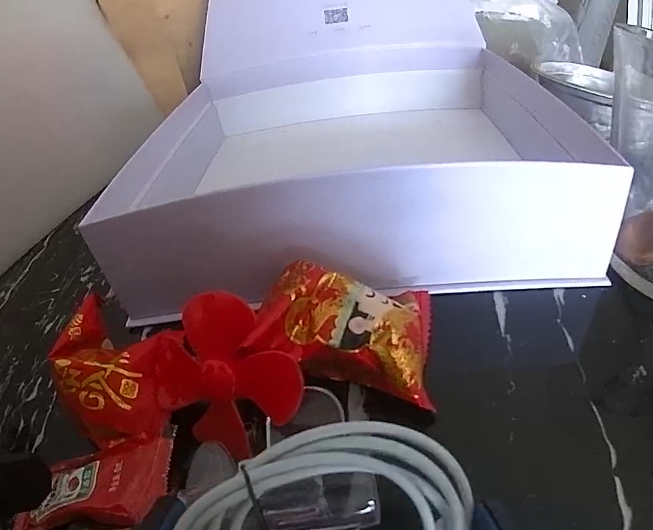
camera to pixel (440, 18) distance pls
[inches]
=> 13.0 in.
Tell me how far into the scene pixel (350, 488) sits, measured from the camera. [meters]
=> 0.107 m.
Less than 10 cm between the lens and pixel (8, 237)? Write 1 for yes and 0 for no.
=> 0
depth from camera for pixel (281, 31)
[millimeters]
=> 345 mm.
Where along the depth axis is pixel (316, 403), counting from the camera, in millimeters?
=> 151 mm.
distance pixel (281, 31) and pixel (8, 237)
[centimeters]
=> 27.0 cm.
